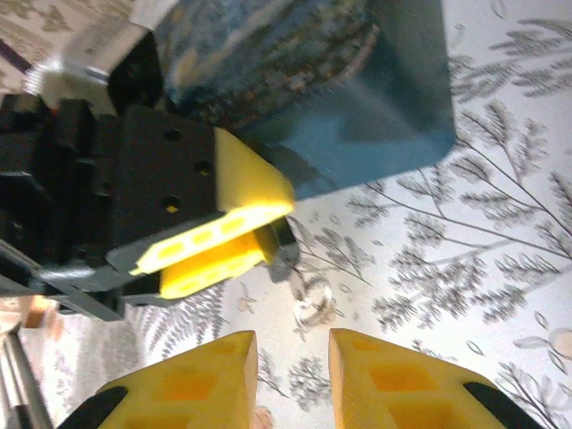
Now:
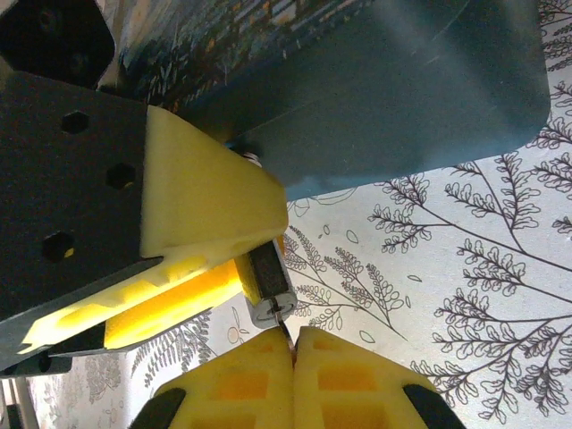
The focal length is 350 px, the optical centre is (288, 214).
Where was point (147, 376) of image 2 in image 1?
[164, 351]
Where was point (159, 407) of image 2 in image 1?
on the gripper
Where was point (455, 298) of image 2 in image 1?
[402, 252]
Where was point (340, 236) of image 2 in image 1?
[326, 220]
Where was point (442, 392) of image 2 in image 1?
[394, 316]
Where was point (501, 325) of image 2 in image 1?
[431, 266]
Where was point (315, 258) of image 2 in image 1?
[308, 237]
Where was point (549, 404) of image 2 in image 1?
[458, 311]
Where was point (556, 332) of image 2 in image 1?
[462, 265]
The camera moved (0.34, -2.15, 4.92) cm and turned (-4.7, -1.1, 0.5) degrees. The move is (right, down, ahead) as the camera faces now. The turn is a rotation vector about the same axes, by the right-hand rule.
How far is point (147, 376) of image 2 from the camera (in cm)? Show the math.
Match in image 1: (164, 351)
Lens distortion: small
Without the rotation = (164, 351) rotated by (4.7, 1.1, -0.5) degrees = (176, 319)
Parallax in y = 319 − 376 = -57 px
Pixels from centre = 319 − 214 = 105 px
Depth = (focal length × move down − pixels from centre × move ahead) / parallax = (350 × (-2.15) − 105 × 4.92) / (-57) = (-752.5 − 516.6) / (-57) = -1269.1 / (-57) = 22.3 cm
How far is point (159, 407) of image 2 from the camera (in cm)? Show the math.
Match in image 1: it moves with the camera, so can't triangulate
Depth ≈ 5.8 cm
